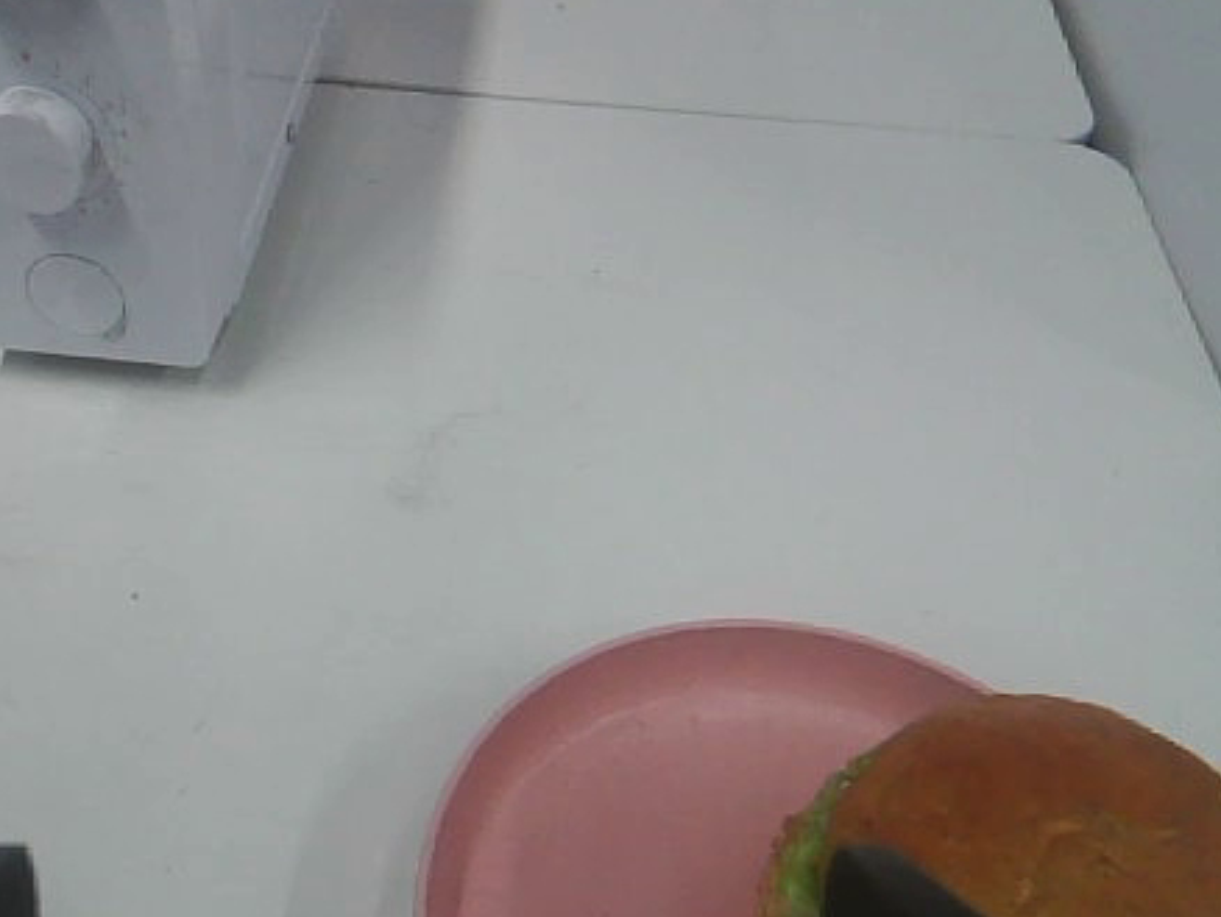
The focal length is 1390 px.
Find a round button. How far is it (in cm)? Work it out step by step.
Location: (73, 291)
Endpoints: (29, 295), (121, 295)
Size in the image = 121 - 29 = 92 px
True size: about 3.4 cm
Depth = focal length * true size / size in the image = 1390 * 3.4 / 92 = 51.4 cm
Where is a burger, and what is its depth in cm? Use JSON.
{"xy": [1088, 834], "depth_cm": 29.6}
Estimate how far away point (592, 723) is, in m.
0.422
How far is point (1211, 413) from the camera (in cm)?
54.9
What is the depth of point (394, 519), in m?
0.498
